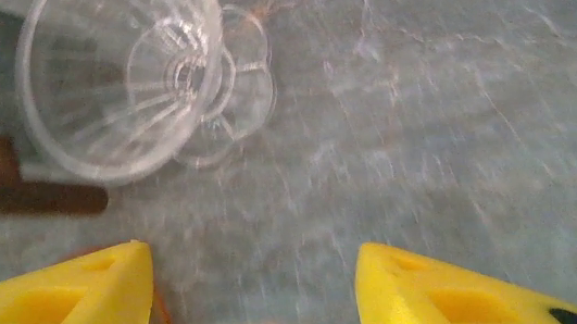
* **left or right the brown handle located at (37, 196):** left
